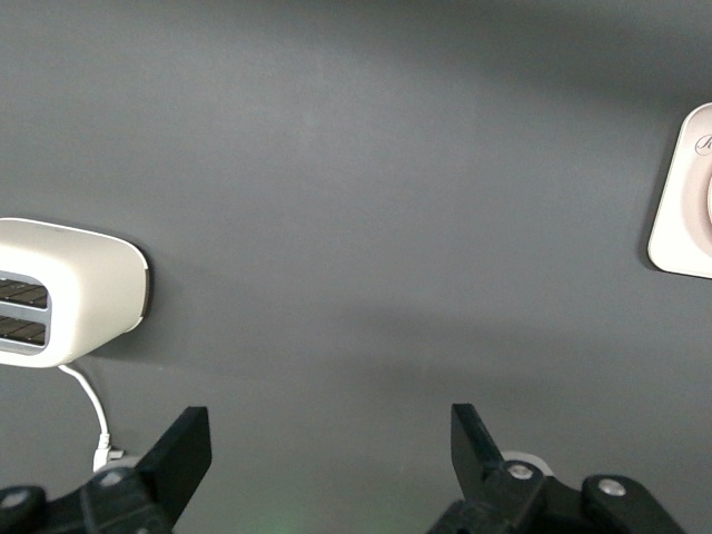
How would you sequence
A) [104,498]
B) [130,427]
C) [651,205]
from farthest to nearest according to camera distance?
[130,427] > [651,205] > [104,498]

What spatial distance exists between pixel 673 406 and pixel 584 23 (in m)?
0.548

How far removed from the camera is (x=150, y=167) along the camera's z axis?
57.5 centimetres

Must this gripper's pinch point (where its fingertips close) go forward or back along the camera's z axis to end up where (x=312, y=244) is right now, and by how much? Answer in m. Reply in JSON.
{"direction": "forward", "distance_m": 0.427}

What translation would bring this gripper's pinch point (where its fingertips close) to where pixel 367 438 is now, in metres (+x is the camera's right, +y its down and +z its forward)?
(0.023, 0.188, 0.480)

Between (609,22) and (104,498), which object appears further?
(609,22)

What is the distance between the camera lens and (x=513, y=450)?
644mm

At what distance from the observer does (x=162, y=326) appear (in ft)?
2.019

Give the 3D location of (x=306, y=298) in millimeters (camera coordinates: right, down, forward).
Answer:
(-74, 38, 606)

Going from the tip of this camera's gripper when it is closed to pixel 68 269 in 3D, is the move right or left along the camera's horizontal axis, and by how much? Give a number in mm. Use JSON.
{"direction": "left", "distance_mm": 293}

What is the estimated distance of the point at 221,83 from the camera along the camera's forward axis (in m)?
0.555

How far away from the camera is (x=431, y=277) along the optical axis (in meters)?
0.598

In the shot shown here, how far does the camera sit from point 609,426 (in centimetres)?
63.5

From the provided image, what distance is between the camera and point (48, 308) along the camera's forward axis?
448 millimetres

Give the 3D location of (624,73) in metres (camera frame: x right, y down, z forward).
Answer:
(0.340, -0.254, 0.547)

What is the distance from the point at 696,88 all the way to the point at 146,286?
0.772 m

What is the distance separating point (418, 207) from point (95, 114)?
1.461 feet

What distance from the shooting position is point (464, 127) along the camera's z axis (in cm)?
56.2

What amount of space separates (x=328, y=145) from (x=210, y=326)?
0.303 m

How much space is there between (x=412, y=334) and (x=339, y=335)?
103 millimetres

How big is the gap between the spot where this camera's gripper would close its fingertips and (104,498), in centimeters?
8.1

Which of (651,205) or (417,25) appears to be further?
(651,205)

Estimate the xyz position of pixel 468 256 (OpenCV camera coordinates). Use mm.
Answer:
(150, -21, 593)

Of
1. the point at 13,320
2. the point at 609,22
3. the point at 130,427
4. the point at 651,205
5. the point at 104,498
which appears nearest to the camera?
the point at 104,498

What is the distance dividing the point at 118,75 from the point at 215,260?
269 mm

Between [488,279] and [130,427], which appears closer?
[488,279]

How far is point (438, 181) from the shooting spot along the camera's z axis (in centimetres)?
57.5
